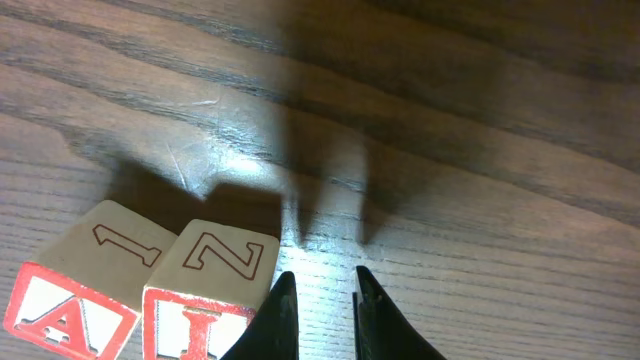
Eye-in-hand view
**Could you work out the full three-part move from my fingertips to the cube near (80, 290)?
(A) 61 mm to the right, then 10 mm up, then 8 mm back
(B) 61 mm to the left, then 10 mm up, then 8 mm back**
B

